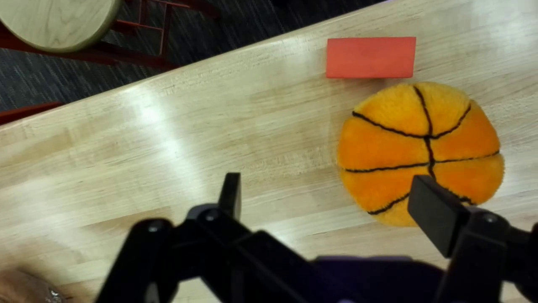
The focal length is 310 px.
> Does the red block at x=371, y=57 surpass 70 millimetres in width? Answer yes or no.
no
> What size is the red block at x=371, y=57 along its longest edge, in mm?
80 millimetres
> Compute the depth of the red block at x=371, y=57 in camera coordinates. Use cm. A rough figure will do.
29 centimetres
